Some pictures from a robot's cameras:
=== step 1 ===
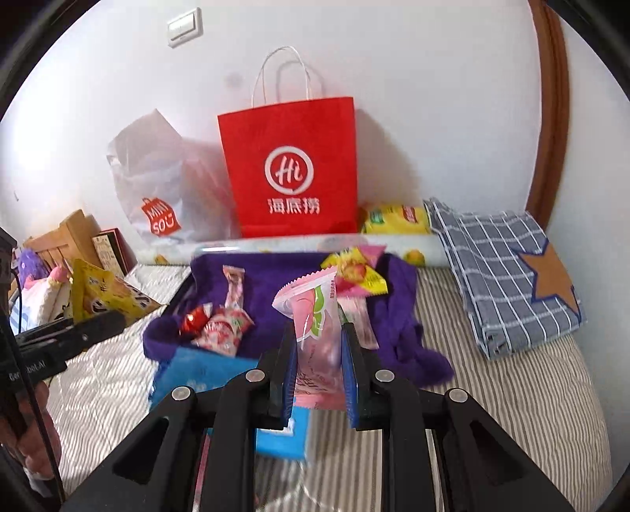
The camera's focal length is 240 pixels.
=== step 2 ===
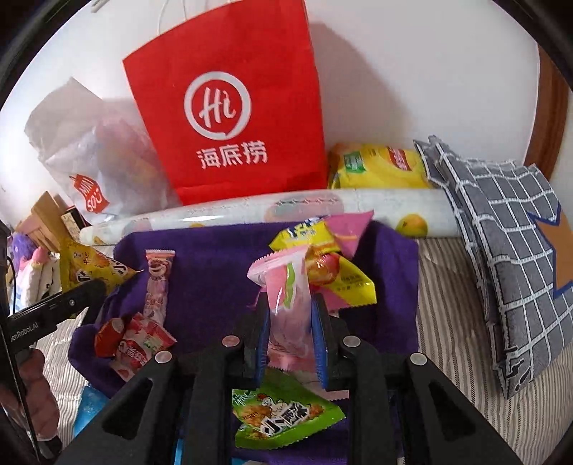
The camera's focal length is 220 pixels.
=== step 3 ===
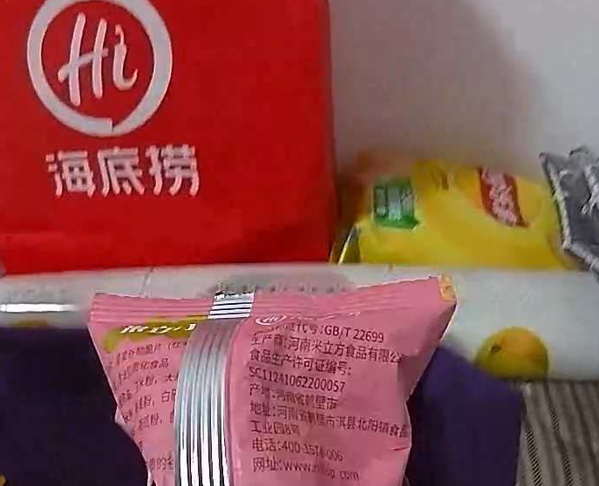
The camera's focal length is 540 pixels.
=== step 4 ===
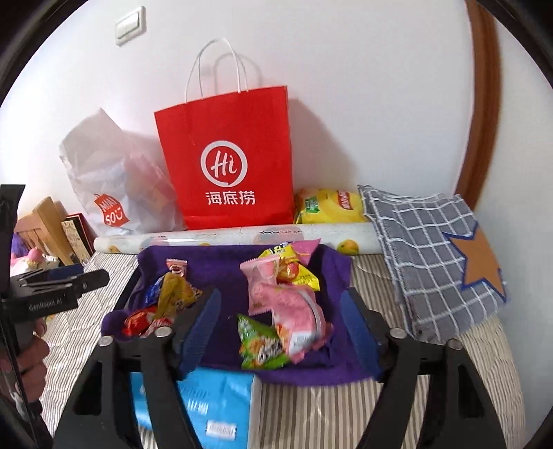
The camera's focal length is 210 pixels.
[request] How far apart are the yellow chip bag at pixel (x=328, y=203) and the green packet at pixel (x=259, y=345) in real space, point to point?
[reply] Around 30.0 cm, point to point.
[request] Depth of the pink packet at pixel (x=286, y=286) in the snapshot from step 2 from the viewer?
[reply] Somewhere near 11.0 cm.
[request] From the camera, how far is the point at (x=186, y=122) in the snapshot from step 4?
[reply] It's about 28.3 cm away.
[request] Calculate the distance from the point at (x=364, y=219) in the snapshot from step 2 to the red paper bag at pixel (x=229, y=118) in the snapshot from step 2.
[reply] 17.7 cm or so.
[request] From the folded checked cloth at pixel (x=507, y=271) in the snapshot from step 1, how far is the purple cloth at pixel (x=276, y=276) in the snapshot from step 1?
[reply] It's about 38.9 cm.
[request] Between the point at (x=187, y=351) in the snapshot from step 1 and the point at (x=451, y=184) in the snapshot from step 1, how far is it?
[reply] Just about 55.6 cm.
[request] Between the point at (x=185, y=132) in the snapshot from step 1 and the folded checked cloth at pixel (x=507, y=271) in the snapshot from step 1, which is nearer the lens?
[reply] The folded checked cloth at pixel (x=507, y=271) in the snapshot from step 1 is closer.
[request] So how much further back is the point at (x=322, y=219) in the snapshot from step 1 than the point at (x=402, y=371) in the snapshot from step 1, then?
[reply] Roughly 20.8 cm.
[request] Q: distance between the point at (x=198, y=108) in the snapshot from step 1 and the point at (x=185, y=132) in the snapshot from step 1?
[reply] Around 6.9 cm.
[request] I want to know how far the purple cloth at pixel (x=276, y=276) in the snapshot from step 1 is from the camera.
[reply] Around 38.9 cm.
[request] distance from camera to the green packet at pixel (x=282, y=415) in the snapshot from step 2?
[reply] It's roughly 9.7 cm from the lens.
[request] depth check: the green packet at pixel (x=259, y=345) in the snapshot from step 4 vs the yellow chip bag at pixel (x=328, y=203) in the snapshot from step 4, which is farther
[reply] The yellow chip bag, by depth.
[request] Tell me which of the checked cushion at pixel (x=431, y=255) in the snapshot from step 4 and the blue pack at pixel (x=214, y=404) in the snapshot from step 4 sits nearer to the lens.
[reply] The blue pack is closest.
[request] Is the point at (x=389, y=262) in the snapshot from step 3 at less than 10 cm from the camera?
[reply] no
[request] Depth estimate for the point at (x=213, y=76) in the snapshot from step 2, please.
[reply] Somewhere near 17.0 cm.
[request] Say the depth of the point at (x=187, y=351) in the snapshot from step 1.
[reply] It's about 21.5 cm away.
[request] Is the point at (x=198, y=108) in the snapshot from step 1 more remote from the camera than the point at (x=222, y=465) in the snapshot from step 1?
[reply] yes
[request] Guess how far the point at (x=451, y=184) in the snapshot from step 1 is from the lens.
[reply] 45.2 cm or so.
